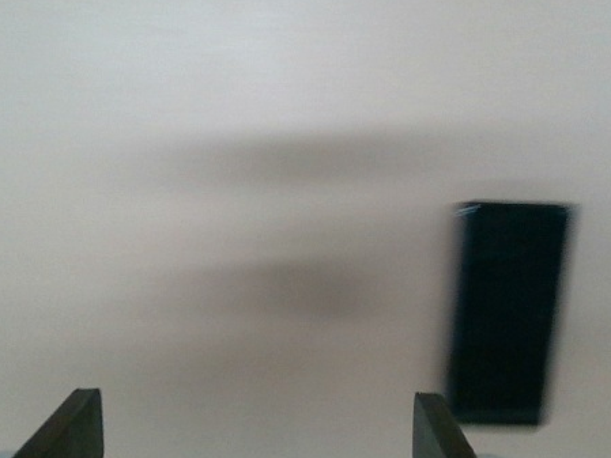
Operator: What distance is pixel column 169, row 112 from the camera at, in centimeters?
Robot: About 30.6cm.
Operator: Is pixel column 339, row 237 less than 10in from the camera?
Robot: No.
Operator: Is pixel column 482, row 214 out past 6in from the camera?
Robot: Yes.
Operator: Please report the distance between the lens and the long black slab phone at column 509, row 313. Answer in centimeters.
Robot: About 35.0cm.
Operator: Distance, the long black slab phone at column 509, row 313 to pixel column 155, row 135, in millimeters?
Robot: About 252mm.
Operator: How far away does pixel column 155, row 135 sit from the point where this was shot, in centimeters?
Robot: About 30.9cm.
